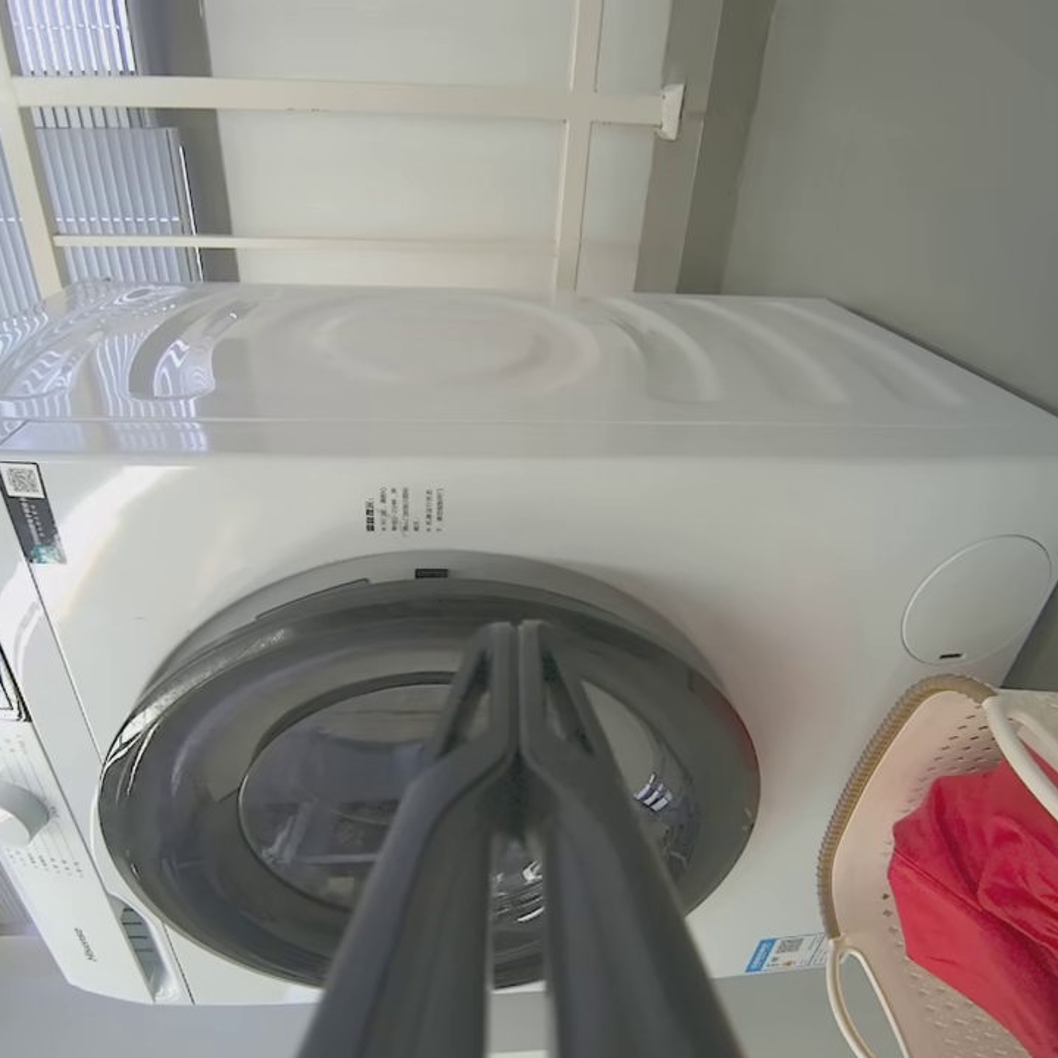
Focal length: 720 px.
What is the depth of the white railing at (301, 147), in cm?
88.3
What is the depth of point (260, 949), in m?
0.525
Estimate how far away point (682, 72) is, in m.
0.893
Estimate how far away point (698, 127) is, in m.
0.868
